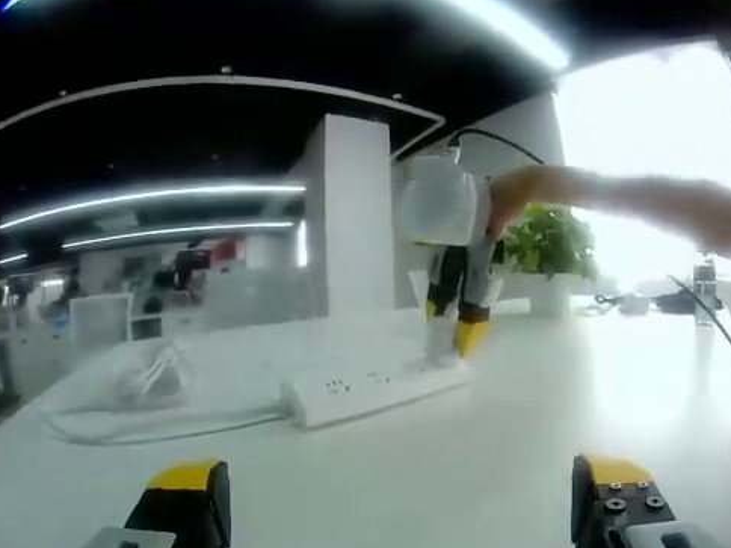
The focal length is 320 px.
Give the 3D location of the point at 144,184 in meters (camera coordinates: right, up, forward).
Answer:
(-2.863, 1.226, 3.301)

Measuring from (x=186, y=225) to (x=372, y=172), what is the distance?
250.9 cm

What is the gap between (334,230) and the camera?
282.2 centimetres

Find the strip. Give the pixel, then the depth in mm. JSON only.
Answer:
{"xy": [372, 385], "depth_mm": 285}

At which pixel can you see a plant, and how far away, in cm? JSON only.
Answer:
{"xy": [549, 245], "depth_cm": 78.8}

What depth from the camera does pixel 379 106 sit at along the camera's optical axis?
2.73 meters

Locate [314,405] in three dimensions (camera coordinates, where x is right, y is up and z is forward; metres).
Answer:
(-0.045, -0.111, 0.255)

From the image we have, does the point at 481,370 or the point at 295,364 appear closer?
the point at 481,370

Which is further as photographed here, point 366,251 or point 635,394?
point 366,251

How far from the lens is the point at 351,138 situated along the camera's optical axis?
2894mm

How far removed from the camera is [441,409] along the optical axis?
26.9 centimetres

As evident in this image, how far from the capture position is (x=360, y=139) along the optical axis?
2932 millimetres

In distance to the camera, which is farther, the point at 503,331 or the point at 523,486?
the point at 503,331

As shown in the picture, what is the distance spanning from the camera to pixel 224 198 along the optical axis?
3893mm

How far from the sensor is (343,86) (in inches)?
94.54

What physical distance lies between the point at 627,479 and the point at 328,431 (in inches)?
8.86

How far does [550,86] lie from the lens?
1548 millimetres

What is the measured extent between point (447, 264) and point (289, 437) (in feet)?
0.78

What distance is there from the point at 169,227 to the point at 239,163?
122.2cm

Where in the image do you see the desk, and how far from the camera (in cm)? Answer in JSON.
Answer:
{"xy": [394, 527], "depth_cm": 12.6}
